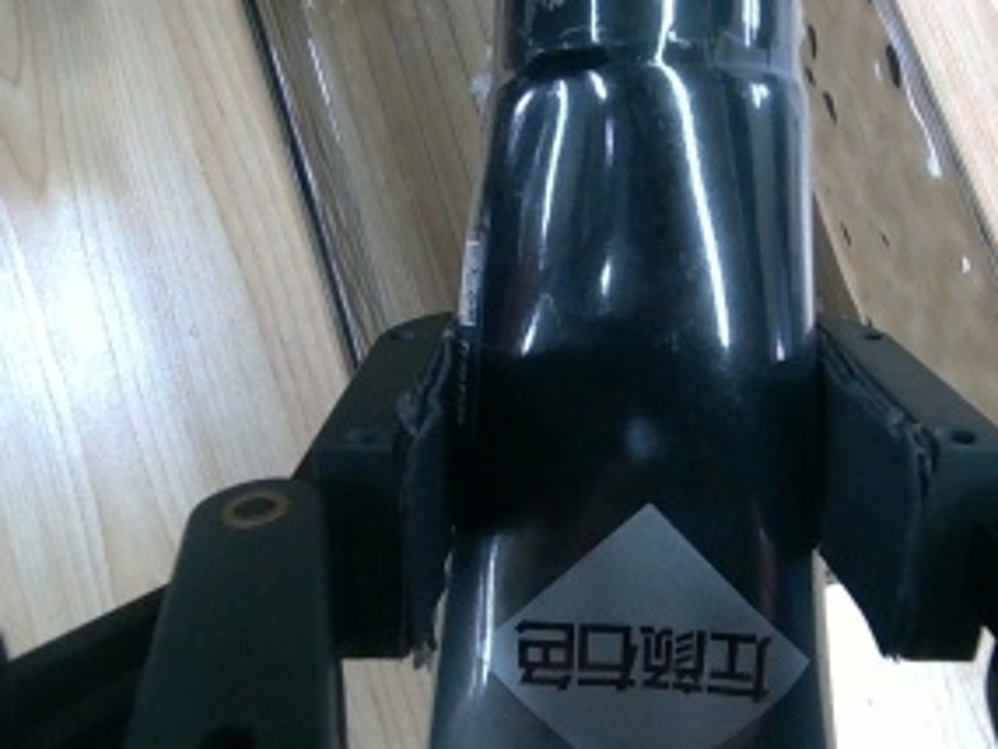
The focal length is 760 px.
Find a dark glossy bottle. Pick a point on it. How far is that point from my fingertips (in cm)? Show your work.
Where the fingertips would meet: at (622, 372), depth ≈ 11.2 cm
Dark glossy bottle: at (628, 638), depth ≈ 8.0 cm
Forward = object depth - fingertip depth = 8.0 - 11.2 = -3.2 cm
Right of the fingertips ≈ -0.2 cm
Down from the fingertips ≈ 2.6 cm
Straight-line distance = √(forward² + right² + down²) = √((-3.2)² + (-0.2)² + 2.6²) = 4.1 cm
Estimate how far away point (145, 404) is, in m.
0.25
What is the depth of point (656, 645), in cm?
8.0
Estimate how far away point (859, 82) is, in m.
0.21
